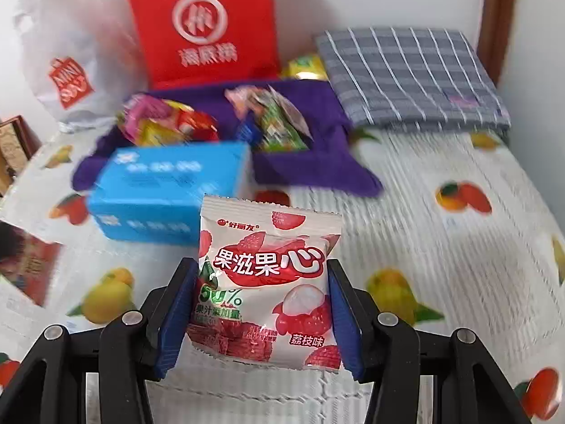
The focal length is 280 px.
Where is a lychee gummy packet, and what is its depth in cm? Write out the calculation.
Pixel: (268, 284)
Opposite edges: (199, 276), (329, 290)
Size in pixels = √((329 - 199)² + (290 - 276)²) = 131 px
True size ≈ 5.1 cm
Distance from the camera = focal length · true size / size in pixels = 280 · 5.1 / 131 = 10.9 cm
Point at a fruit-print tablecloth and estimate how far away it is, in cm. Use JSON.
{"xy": [481, 270], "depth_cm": 19.3}
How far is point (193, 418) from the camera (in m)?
0.142
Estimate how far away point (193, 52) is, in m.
0.406
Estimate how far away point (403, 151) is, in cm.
32.5
